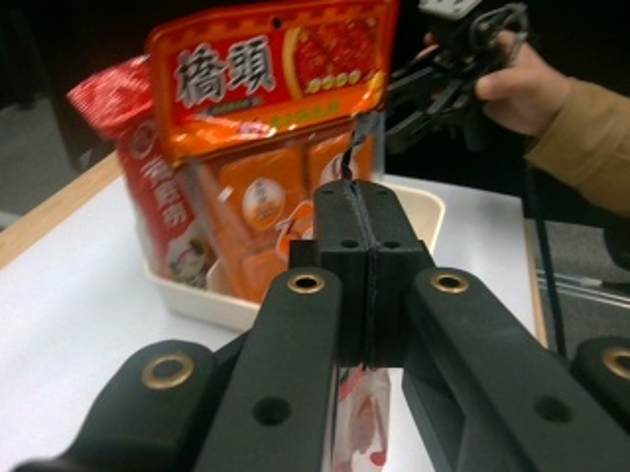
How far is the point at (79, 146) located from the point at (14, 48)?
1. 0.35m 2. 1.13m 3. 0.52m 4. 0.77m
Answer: 2. 1.13m
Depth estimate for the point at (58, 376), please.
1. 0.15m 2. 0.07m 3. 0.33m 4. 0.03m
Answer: 3. 0.33m
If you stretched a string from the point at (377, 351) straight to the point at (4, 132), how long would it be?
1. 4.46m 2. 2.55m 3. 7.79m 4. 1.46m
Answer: 2. 2.55m
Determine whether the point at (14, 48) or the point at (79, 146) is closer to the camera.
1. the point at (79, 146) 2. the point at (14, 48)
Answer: 1. the point at (79, 146)
